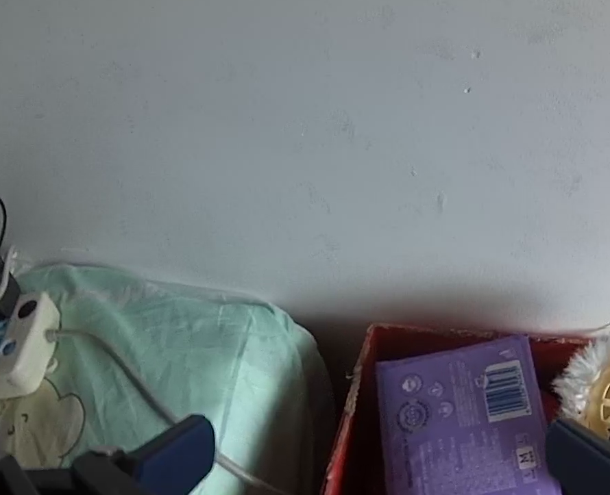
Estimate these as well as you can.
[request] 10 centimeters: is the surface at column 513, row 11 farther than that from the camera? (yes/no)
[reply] yes
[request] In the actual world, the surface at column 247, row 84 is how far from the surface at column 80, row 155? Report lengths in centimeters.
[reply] Looks like 19.9 centimeters.
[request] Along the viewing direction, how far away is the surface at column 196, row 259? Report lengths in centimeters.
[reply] The camera is 45.2 centimeters from the surface at column 196, row 259.
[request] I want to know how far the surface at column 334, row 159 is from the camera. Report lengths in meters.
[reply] The surface at column 334, row 159 sits about 0.332 meters away.
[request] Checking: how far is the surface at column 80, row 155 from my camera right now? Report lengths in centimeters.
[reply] Roughly 43.4 centimeters.
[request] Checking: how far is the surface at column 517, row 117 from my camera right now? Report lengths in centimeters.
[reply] Somewhere near 26.8 centimeters.
